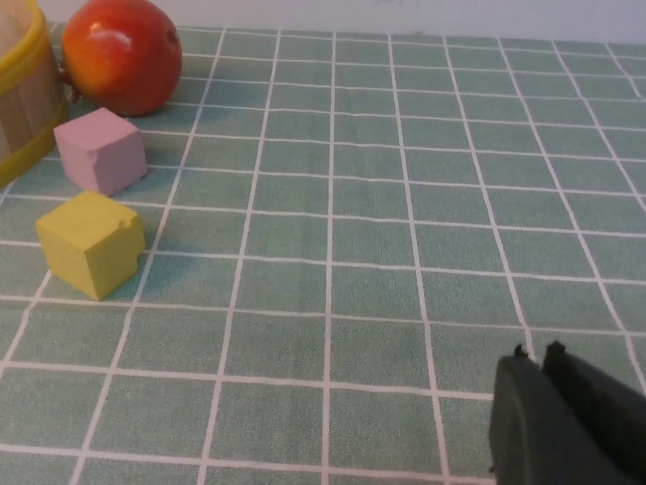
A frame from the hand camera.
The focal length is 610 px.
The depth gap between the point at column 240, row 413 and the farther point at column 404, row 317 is 4.6 cm.
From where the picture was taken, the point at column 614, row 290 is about 32.1 cm away.
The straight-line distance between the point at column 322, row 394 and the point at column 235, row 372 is 4.0 cm.
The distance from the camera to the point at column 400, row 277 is 31.8 cm.
